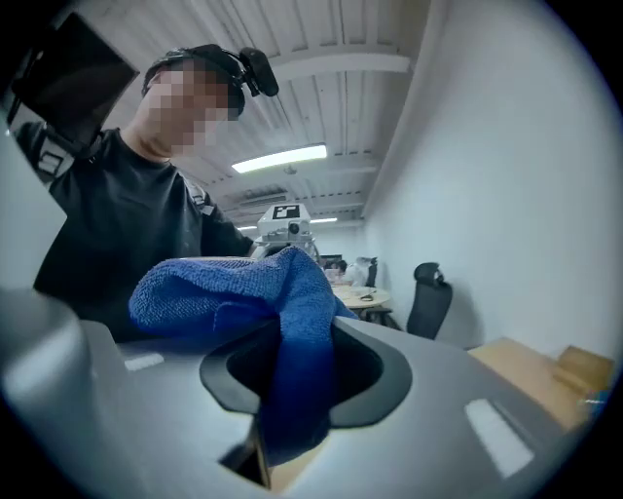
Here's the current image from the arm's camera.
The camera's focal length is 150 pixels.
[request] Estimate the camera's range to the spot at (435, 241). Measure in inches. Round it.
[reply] 40in
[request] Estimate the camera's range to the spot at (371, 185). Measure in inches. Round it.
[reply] 103in
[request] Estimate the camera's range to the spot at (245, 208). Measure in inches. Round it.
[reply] 130in
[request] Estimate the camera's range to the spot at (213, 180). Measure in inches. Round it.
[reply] 103in
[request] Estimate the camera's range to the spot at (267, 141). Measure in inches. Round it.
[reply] 72in
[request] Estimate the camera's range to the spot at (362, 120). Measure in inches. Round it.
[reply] 57in
